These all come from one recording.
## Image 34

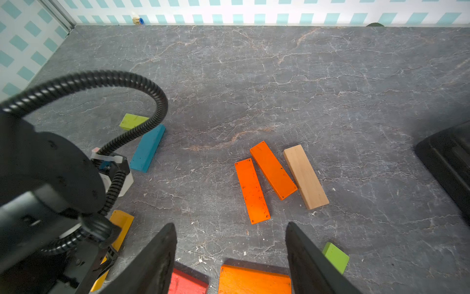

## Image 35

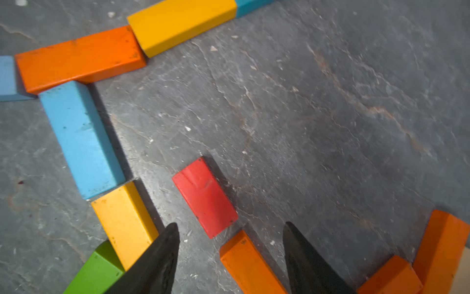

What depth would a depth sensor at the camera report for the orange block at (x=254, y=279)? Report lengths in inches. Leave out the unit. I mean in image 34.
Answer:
8.2
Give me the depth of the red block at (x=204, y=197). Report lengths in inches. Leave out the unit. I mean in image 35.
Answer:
5.6
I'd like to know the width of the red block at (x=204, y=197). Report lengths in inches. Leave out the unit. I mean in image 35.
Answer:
1.2
